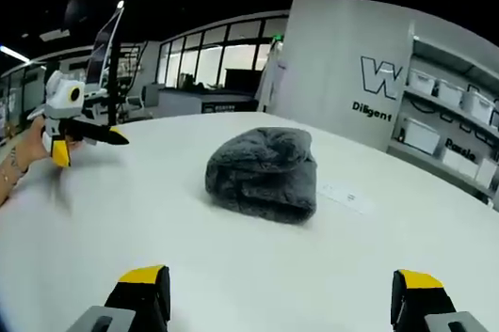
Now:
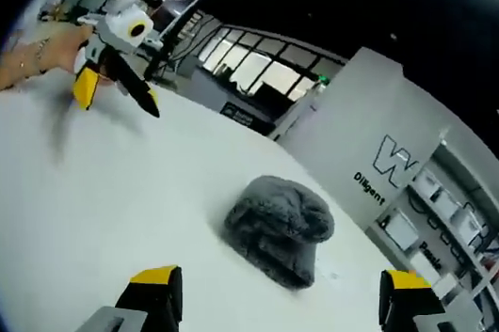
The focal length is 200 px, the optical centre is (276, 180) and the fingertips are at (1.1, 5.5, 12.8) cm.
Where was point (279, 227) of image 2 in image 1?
[251, 167]
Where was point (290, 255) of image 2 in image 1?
[278, 190]
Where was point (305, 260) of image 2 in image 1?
[298, 189]
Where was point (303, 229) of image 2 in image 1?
[273, 157]
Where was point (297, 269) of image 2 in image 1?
[292, 199]
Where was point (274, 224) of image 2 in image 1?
[245, 167]
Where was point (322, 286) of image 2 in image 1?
[334, 210]
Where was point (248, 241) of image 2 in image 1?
[234, 195]
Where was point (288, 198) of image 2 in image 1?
[251, 140]
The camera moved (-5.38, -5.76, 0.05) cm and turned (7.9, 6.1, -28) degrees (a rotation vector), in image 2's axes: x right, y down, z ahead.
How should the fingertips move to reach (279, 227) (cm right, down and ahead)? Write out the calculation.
In image 1: (251, 167)
Lens distortion: small
Without the rotation = (251, 167) rotated by (-7.9, -6.1, 28) degrees = (233, 178)
Shift in y = 178 − 227 = -49 px
Pixels from centre = 178 − 180 = -2 px
Depth = (focal length × move down − pixels from centre × move ahead) ÷ shift = (200 × (-5.76) − (-2) × 0.05) ÷ (-49) = (-1152 − (-0.1)) ÷ (-49) = -1151.9 ÷ (-49) = 23.5 cm
Right of the camera ≈ 0.3 cm
Down from the camera ≈ 5.7 cm
From the fingertips = (right, down, depth) − fingertips = (0.3, 5.7, 23.5) − (1.1, 5.5, 12.8) = (-0.8, 0.2, 10.7) cm
Between the fingers? no
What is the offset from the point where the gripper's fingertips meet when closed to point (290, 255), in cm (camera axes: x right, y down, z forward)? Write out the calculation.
In image 1: (278, 190)
Lens distortion: small
Without the rotation = (278, 190) rotated by (-7.9, -6.1, 28) degrees = (246, 212)
Shift in x = 246 − 290 = -44 px
Pixels from centre = 246 − 276 = -30 px
Depth = (focal length × move right − pixels from centre × move ahead) ÷ shift = (200 × (-5.38) − (-30) × 0.05) ÷ (-44) = (-1076 − (-1.5)) ÷ (-44) = -1074.5 ÷ (-44) = 24.4 cm
Right of the camera ≈ 1.8 cm
Down from the camera ≈ 9.7 cm
From the fingertips = (right, down, depth) − fingertips = (1.8, 9.7, 24.4) − (1.1, 5.5, 12.8) = (0.7, 4.2, 11.6) cm
Between the fingers? no
